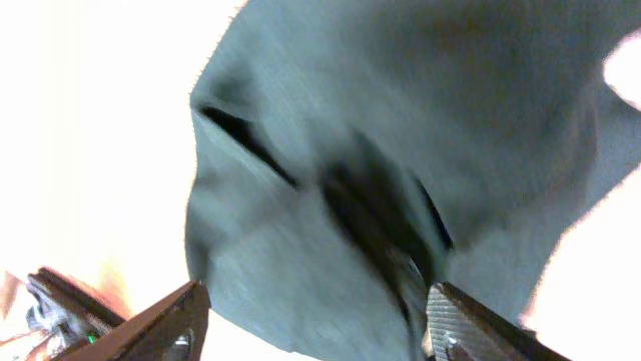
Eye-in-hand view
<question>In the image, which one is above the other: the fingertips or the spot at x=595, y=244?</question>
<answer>The spot at x=595, y=244</answer>
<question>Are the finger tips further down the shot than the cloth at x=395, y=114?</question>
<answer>Yes</answer>
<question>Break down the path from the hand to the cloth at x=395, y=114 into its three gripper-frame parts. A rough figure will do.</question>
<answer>Right: 4cm; up: 3cm; forward: 10cm</answer>
